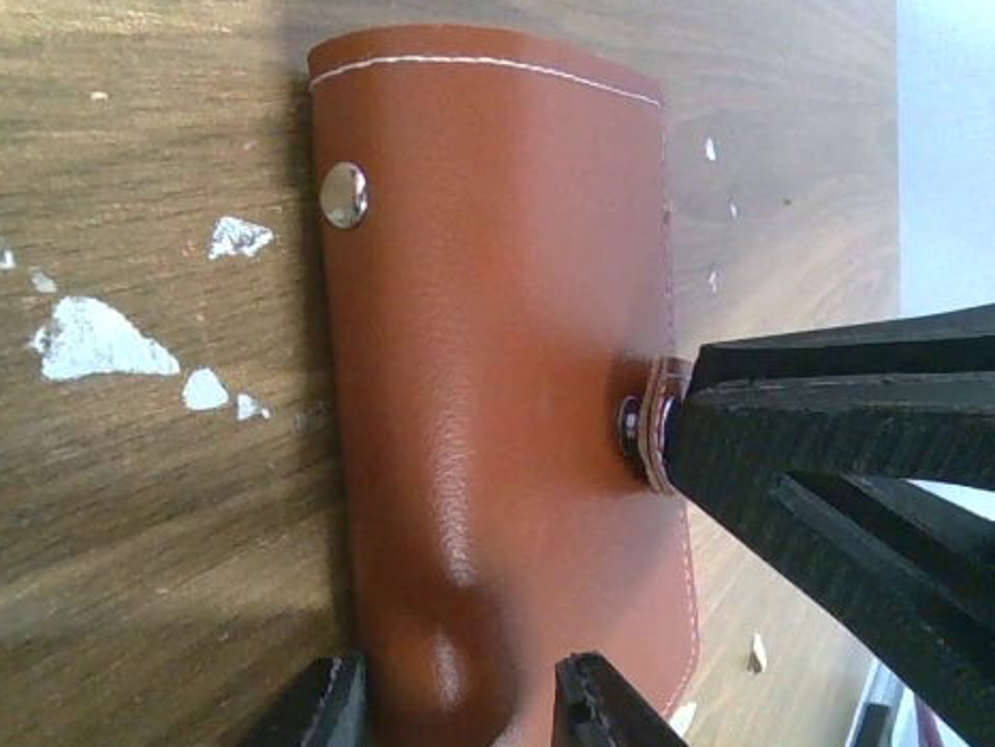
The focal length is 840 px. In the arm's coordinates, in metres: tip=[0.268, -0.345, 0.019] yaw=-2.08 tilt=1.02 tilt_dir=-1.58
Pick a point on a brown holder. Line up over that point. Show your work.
Brown holder: at (498, 261)
Where the gripper would land: (456, 708)
Gap right in the image ~ 0.002 m
Gap up in the image ~ 0.050 m
Image right, in the arm's axes = (cos(yaw), sin(yaw)) = (cos(-2.08), sin(-2.08)) = (-0.487, -0.873)
Image up, in the arm's axes = (-sin(yaw), cos(yaw)) = (0.873, -0.487)
Move = gap right * image right + gap up * image up = 0.002 * (-0.487, -0.873) + 0.050 * (0.873, -0.487) = (0.043, -0.026) m
New position = tip + move = (0.268, -0.345) + (0.043, -0.026) = (0.311, -0.371) m
Distance to move = sqrt(0.043**2 + (-0.026)**2) = 0.050 m
Lined up before moving (within 0.02 m)? 0.050 >= 0.02, so no
